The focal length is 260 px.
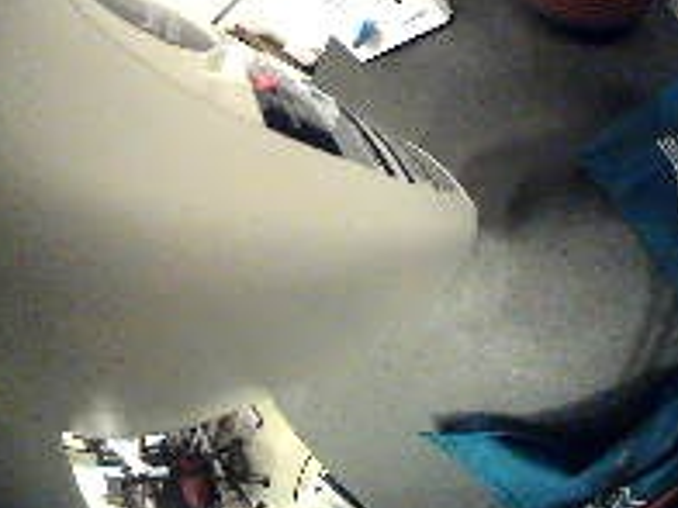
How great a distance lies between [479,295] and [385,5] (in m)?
0.351

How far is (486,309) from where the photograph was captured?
220mm

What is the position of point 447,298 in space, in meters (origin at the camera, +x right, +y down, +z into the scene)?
(0.103, 0.047, 0.246)

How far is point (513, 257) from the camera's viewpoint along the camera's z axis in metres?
0.206

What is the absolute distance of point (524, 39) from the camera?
0.179 meters

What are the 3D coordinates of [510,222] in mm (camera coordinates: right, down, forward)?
(153, -19, 209)

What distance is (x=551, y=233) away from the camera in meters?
0.183

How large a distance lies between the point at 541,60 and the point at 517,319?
25.3 centimetres

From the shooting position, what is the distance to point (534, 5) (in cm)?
11.8

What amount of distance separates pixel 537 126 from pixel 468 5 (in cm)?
21.3

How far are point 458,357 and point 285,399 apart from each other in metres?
0.275

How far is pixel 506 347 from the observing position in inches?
8.04

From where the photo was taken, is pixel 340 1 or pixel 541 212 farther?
pixel 340 1

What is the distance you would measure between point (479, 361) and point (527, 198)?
150 mm

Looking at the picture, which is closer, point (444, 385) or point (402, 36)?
point (444, 385)

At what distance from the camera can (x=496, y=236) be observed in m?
0.217

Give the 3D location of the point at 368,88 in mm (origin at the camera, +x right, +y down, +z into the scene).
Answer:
(48, -246, 334)

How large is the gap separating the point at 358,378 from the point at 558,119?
342 mm

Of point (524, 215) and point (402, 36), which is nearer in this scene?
point (524, 215)

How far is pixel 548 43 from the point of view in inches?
6.35

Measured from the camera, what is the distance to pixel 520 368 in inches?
7.62

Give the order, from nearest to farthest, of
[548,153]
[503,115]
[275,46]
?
[548,153]
[503,115]
[275,46]

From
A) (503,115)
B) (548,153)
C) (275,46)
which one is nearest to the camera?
(548,153)
